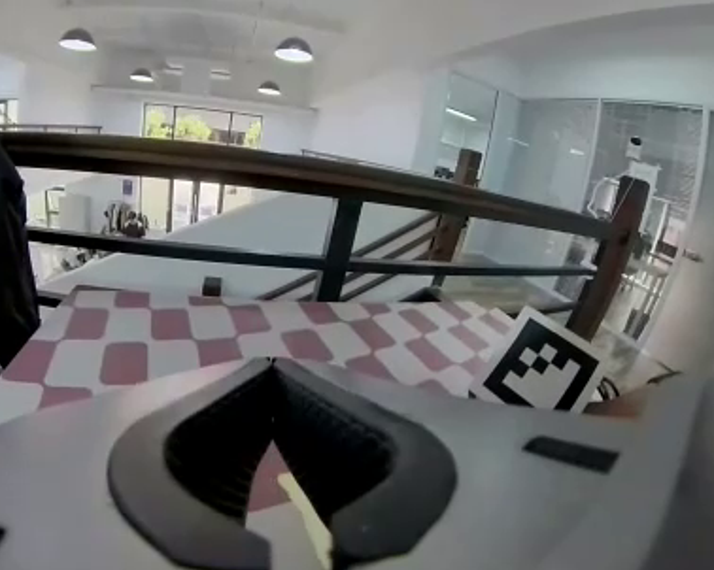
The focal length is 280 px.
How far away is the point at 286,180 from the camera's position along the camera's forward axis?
51.0 cm

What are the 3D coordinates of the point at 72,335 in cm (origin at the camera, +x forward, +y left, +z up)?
(28.7, 39.6, -9.8)

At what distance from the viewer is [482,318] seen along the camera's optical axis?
28.06 inches

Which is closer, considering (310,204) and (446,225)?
(310,204)

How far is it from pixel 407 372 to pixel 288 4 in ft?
15.347

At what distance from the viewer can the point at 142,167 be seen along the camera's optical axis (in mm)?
386

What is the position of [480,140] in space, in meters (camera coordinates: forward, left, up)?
(3.426, -1.687, 1.761)

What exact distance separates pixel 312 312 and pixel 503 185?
13.006ft

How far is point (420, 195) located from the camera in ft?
2.109

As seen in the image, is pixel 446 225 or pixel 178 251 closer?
pixel 178 251

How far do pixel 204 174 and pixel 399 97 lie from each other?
329.6 cm

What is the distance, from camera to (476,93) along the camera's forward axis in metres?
3.098

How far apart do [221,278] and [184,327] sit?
5.551 ft

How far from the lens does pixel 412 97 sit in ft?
9.132

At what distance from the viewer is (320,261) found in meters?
0.653

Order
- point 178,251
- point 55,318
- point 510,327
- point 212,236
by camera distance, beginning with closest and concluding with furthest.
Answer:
point 55,318
point 178,251
point 510,327
point 212,236

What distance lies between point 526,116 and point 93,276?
5024mm

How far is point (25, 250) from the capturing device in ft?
0.841

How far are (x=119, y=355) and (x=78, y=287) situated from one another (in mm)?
208

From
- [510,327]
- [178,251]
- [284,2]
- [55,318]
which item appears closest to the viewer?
[55,318]

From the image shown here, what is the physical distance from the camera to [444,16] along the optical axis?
2030mm

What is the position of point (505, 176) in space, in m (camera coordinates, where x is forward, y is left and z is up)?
(3.612, -2.027, 1.333)

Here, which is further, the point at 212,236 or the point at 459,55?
the point at 459,55
